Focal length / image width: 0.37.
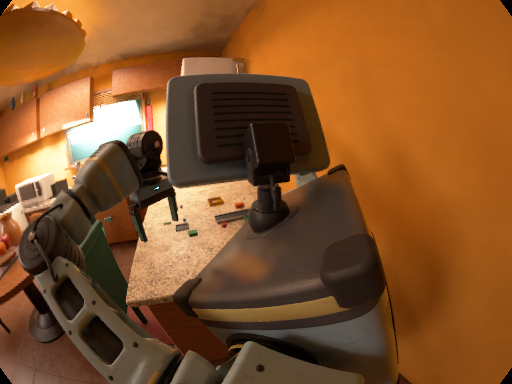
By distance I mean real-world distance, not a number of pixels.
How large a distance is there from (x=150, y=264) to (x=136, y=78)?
290.8 centimetres

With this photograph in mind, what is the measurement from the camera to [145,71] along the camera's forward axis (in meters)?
2.16

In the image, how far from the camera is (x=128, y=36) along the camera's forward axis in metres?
1.50

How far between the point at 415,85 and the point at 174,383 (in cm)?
104.6

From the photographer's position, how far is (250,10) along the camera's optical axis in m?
1.52

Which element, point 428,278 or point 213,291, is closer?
point 213,291

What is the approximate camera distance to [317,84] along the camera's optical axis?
1043mm

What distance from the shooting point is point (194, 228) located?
40.70 inches

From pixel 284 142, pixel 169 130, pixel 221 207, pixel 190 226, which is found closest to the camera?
pixel 284 142

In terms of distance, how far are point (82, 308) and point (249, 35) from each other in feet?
8.46

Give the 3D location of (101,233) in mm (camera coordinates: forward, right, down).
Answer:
(798, -886, 238)

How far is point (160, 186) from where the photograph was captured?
410 millimetres

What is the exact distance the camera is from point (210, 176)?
292 mm

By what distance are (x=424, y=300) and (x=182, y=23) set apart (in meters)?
3.46

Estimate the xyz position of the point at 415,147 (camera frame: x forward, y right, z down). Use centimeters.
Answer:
(58.0, 68.3, -19.0)

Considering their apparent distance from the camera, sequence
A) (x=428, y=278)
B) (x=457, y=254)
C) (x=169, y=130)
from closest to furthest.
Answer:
1. (x=169, y=130)
2. (x=457, y=254)
3. (x=428, y=278)

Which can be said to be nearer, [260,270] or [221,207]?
[260,270]

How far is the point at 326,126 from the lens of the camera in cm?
107.3

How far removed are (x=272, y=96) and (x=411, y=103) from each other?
2.302 ft

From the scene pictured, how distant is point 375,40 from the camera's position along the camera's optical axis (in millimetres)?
568

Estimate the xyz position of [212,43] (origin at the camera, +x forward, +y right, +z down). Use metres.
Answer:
(2.391, -0.731, -2.494)

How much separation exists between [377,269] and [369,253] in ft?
0.04

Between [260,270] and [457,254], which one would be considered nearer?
[260,270]
